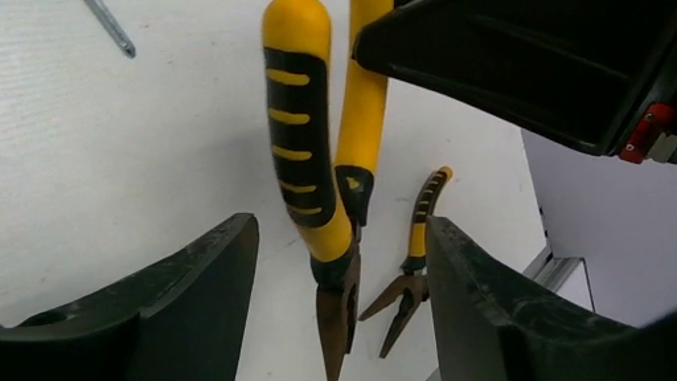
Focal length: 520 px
**Question:** What lateral offset do the fingertips have to make up to be aligned with the yellow-and-black steel pliers located at (315,191), in inches? Reply in plain English.
**Answer:** 0.2 in left to line up with the yellow-and-black steel pliers located at (315,191).

